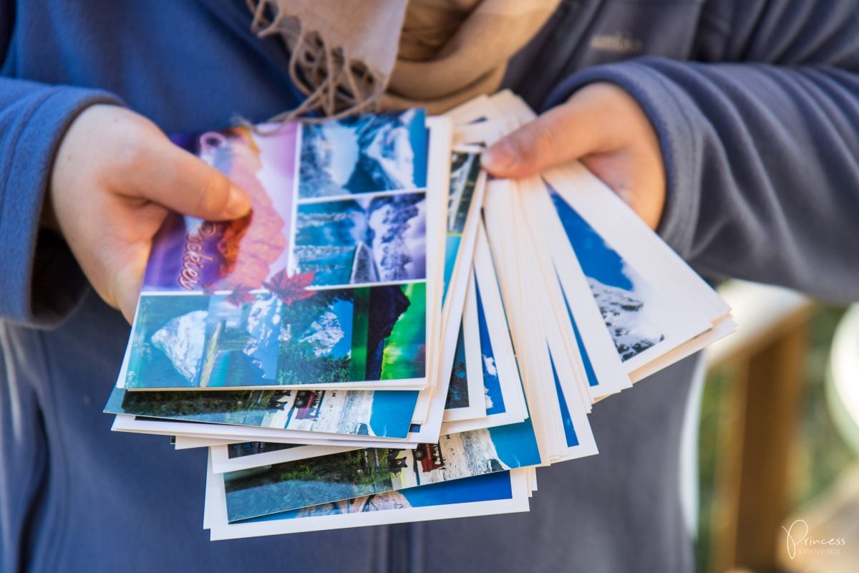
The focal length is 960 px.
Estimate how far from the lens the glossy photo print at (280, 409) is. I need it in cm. It's 41.2 centimeters away.
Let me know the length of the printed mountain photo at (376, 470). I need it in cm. 13.7 centimeters or so.
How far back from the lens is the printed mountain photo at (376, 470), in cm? The printed mountain photo at (376, 470) sits about 42.1 centimeters away.
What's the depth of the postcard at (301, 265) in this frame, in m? Approximately 0.457 meters.
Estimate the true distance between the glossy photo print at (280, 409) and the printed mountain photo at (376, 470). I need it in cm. roughly 5.0 centimeters
